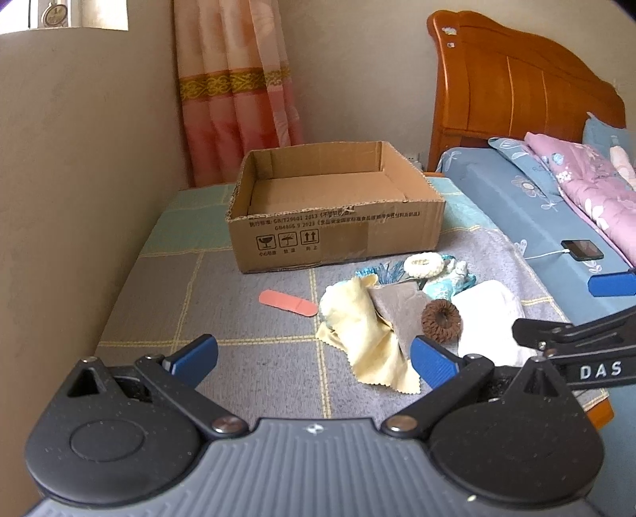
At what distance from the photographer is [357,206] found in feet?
1.010

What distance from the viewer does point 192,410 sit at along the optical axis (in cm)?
6.4

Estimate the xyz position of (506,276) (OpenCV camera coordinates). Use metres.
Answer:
(0.247, 0.011, 0.324)

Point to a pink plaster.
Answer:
(288,304)

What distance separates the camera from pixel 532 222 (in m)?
0.644

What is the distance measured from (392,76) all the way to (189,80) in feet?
2.676

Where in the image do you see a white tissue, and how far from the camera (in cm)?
[489, 318], 24.4 cm

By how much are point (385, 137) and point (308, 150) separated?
842 mm

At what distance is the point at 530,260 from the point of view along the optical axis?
649 millimetres

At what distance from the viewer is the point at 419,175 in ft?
1.248

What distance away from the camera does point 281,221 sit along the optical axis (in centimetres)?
30.8

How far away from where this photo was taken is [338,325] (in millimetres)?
250

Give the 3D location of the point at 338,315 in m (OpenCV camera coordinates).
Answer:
(0.021, 0.041, 0.250)

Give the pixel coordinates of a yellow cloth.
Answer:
[362, 338]

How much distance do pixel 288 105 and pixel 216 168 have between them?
0.303 meters

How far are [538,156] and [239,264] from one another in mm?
1100

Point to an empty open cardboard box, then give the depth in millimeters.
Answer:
(338, 223), 319 millimeters

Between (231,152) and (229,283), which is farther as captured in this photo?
(231,152)

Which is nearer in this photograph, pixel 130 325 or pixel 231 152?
pixel 130 325

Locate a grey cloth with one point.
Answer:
(398, 310)

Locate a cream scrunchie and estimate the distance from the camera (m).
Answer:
(423, 265), 0.290 m

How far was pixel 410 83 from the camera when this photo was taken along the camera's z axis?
40.44 inches

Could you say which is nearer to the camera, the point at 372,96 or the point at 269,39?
the point at 269,39
